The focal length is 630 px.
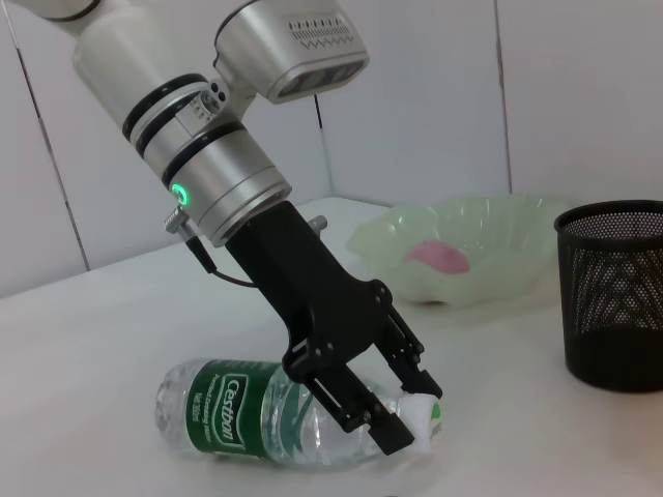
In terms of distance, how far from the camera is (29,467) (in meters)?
0.436

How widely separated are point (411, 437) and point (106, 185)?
0.698 metres

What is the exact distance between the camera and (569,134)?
2.054ft

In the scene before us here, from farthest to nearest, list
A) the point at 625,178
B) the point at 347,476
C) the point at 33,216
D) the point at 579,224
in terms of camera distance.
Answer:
the point at 33,216
the point at 625,178
the point at 579,224
the point at 347,476

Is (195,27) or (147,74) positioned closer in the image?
(147,74)

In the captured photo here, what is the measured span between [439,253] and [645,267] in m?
0.221

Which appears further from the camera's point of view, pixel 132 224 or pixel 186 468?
pixel 132 224

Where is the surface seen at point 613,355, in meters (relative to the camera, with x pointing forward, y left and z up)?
(0.395, -0.172, -0.066)

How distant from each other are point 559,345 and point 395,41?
1.581 feet

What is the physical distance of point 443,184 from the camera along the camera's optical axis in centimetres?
81.2

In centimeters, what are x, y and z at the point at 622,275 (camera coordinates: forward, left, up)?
(37.5, -16.8, -1.5)

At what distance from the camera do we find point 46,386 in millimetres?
554

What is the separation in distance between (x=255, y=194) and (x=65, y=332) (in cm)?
46.1

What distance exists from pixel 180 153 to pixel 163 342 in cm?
34.1

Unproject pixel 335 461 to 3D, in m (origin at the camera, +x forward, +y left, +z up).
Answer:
(0.364, 0.002, -0.122)

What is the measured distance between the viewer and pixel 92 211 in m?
0.891

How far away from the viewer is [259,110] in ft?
3.178

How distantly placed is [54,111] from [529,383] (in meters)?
0.706

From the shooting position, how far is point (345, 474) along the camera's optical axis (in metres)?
0.370

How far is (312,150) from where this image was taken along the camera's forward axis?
1.027 metres

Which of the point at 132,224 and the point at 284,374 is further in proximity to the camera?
the point at 132,224

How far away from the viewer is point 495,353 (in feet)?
1.560

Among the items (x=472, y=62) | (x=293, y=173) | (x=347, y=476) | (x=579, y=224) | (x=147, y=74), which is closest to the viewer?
(x=147, y=74)
